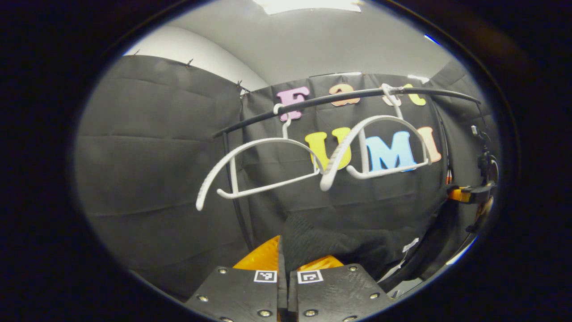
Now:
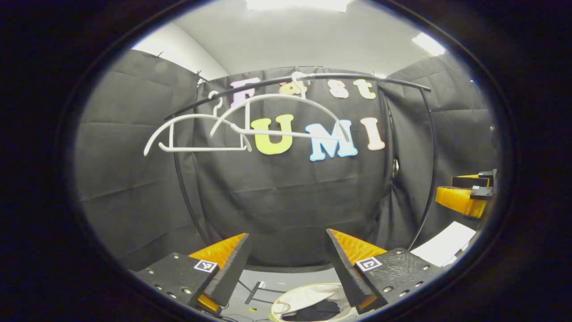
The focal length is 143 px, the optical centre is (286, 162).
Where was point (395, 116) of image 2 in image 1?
[446, 124]
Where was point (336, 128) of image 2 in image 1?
[395, 141]
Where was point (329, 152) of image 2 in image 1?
[389, 168]
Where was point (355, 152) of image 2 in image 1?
[414, 166]
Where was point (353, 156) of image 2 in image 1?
[413, 171]
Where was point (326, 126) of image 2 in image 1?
[385, 139]
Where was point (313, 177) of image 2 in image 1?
[371, 194]
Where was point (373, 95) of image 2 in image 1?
[423, 102]
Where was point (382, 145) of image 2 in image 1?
[439, 156]
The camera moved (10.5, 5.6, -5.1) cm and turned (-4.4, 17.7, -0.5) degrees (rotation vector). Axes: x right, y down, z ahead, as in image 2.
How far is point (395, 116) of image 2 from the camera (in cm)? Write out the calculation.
In image 1: (446, 124)
Lens distortion: too large to triangulate
Depth by eye ≈ 84.5 cm
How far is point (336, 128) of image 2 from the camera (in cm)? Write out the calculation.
In image 1: (395, 141)
Lens distortion: too large to triangulate
Depth by eye ≈ 97.1 cm
